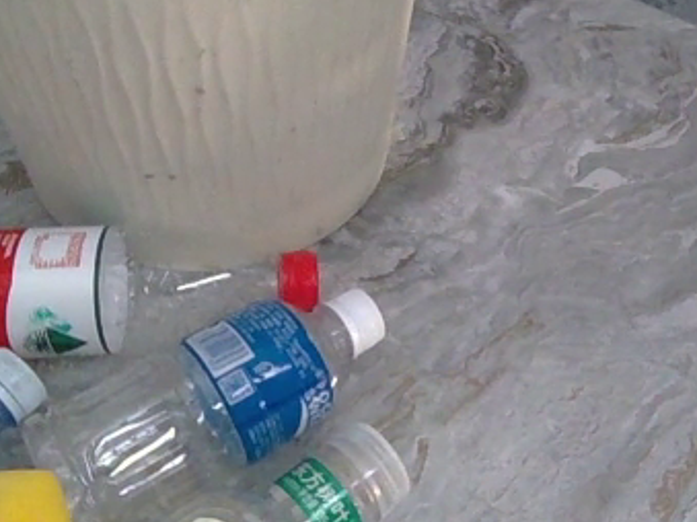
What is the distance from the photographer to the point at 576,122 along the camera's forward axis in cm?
55.9

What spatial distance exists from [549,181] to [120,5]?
302mm

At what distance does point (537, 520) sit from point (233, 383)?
15.5 centimetres

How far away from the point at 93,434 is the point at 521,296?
0.233 meters

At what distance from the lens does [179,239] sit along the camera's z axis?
0.442 metres

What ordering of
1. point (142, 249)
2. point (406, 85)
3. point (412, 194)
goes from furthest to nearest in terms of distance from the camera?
point (406, 85), point (412, 194), point (142, 249)

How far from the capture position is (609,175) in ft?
1.723

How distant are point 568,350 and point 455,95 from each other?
0.728 feet

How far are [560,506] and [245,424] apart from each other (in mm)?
153

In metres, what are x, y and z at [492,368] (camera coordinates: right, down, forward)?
(0.077, 0.057, 0.428)

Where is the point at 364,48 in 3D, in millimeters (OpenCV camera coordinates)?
(8, -102, 384)

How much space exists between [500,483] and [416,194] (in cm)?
19.5

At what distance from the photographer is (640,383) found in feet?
1.389

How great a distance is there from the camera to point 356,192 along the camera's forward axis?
477 mm

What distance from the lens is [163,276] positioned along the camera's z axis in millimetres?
463

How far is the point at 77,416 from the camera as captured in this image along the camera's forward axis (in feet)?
1.219

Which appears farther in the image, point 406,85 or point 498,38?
point 498,38

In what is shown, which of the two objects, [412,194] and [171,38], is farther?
[412,194]

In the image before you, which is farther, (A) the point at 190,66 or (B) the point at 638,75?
(B) the point at 638,75

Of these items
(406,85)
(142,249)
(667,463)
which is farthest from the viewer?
(406,85)

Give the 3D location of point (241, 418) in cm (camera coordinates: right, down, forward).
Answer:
(-4.4, 6.6, 35.2)

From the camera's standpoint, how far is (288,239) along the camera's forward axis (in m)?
0.462

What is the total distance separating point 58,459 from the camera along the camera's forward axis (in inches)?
14.67
